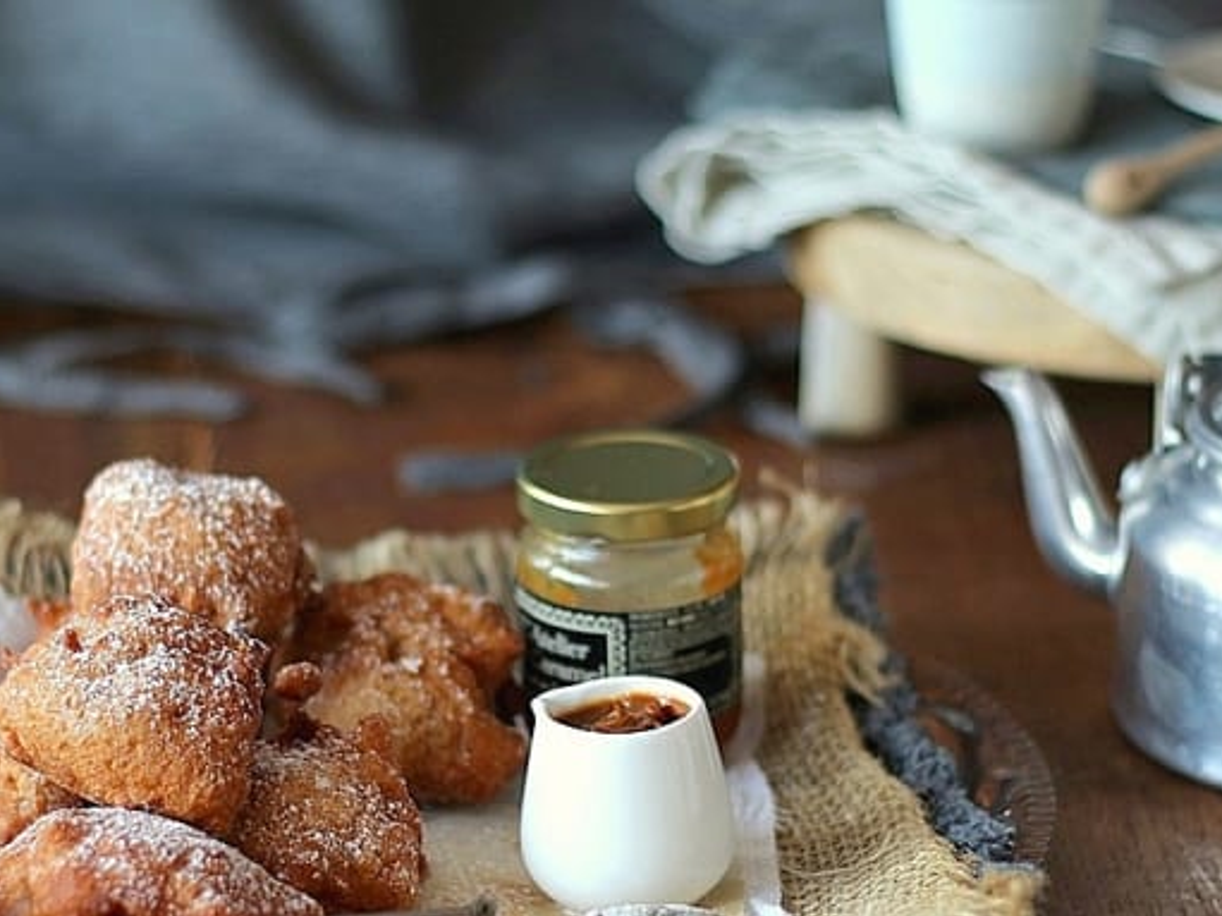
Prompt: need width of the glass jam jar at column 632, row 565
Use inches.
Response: 2.5 inches

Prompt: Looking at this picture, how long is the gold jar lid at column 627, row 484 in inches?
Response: 2.4 inches

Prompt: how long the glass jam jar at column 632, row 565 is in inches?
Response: 3.6 inches

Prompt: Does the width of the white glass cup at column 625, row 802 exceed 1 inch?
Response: Yes

